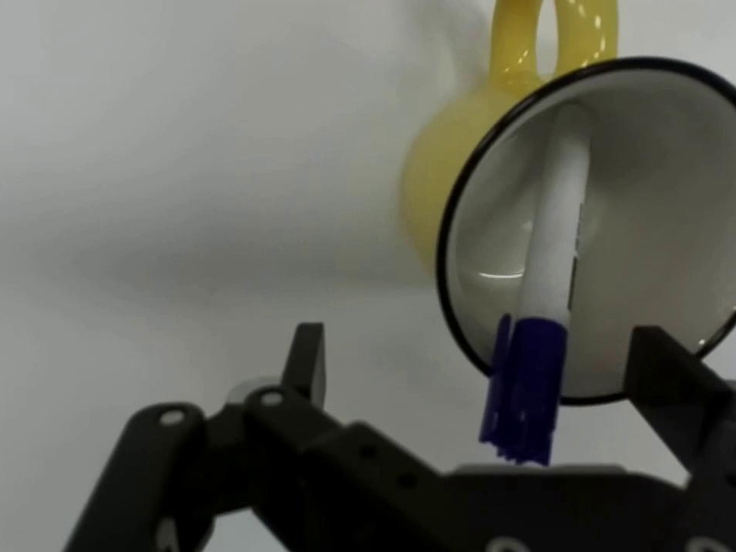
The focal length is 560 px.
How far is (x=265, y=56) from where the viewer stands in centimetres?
20.4

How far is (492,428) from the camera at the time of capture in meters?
0.146

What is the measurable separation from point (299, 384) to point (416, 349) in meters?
0.134

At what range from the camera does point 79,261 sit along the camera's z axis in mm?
223

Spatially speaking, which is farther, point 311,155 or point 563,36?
point 311,155

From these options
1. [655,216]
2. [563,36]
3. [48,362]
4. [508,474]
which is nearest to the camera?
[508,474]

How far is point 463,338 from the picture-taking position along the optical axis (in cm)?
15.4

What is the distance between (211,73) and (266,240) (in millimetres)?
65

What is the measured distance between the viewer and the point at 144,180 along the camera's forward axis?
0.215m

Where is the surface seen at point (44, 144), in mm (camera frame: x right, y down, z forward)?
(-118, -48, 207)

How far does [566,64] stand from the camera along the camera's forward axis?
0.492ft

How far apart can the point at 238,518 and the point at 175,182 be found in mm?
165

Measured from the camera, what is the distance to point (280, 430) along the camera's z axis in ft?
0.345

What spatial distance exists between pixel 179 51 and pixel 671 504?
0.198 meters

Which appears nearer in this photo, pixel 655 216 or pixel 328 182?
pixel 655 216

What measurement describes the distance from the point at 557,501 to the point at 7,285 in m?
0.220

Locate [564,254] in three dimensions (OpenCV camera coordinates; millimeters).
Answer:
(59, -6, 168)

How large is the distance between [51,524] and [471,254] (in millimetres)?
230

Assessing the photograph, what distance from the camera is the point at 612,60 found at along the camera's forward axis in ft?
0.433

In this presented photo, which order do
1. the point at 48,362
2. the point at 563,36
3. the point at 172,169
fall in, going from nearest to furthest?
the point at 563,36
the point at 172,169
the point at 48,362

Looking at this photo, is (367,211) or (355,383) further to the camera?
(355,383)

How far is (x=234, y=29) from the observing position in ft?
0.657

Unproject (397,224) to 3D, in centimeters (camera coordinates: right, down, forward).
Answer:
(1.2, -2.1, 23.2)
